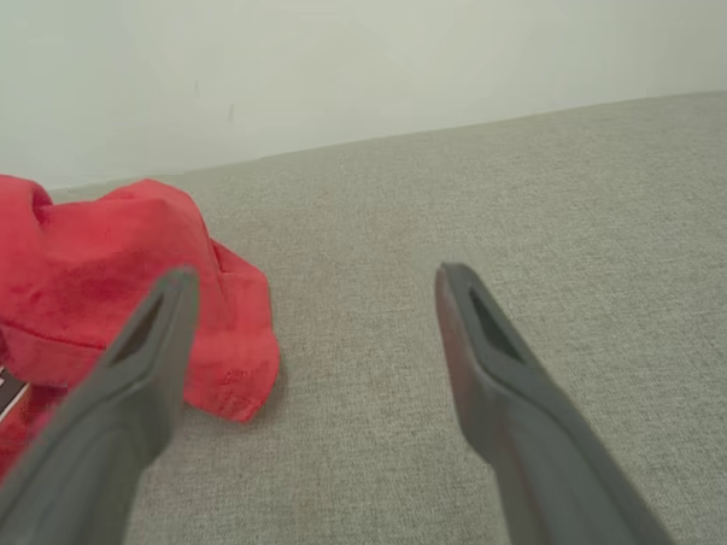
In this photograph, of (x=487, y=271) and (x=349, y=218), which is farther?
(x=349, y=218)

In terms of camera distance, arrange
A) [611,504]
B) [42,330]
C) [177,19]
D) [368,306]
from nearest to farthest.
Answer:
1. [611,504]
2. [42,330]
3. [368,306]
4. [177,19]

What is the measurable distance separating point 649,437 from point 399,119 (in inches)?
19.88

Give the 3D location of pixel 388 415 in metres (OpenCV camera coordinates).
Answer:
(0.010, 0.055, 0.228)

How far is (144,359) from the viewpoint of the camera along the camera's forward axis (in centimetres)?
8.7

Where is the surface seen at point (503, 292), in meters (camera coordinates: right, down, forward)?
(0.065, 0.009, 0.277)

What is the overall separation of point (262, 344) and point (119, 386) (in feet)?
0.505

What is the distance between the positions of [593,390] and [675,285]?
3.07 inches

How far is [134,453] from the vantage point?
0.081 metres

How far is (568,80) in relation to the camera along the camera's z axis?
0.641m

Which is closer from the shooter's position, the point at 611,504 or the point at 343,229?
the point at 611,504

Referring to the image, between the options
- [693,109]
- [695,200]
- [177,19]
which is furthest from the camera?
[177,19]

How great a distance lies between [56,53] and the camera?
608 millimetres

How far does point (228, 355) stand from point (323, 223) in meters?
0.150

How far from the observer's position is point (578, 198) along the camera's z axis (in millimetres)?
340

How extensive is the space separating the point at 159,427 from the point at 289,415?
0.492ft

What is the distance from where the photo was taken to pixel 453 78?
637 millimetres

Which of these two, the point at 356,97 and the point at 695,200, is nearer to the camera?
the point at 695,200

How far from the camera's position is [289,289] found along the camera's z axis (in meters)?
0.300

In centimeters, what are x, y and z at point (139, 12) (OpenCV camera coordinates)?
(-22.8, -26.5, 59.2)

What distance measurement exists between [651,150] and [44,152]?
61.7 cm

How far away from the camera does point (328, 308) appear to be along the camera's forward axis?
11.16 inches

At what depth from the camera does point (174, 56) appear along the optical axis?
614 millimetres
